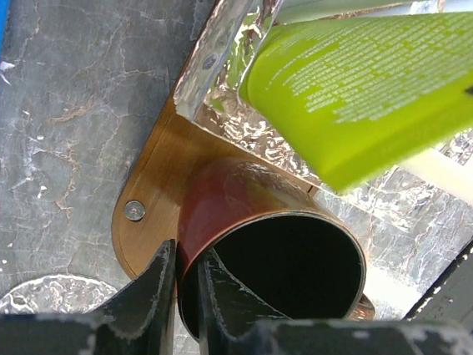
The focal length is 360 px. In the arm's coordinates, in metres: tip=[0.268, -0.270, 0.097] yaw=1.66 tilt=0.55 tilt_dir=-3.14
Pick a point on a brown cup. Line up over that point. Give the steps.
Brown cup: at (288, 250)
Going straight down, the gripper lands at: (182, 199)
Error right in the picture ≈ 0.045 m
Error up in the picture ≈ -0.006 m
Picture right, in the arm's axes = (cos(yaw), sin(yaw)) = (cos(1.66), sin(1.66)) = (-0.089, 0.996)
Picture up, in the arm's axes = (-sin(yaw), cos(yaw)) = (-0.996, -0.089)
Move = error right × picture right + error up × picture up = 0.045 × (-0.089, 0.996) + (-0.006) × (-0.996, -0.089) = (0.002, 0.045) m
New position = tip + move = (0.268, -0.270) + (0.002, 0.045) = (0.270, -0.225) m
Distance to move = √(0.002² + 0.045²) = 0.045 m
Lined up already (within 0.02 m)? 0.045 ≥ 0.02, so no
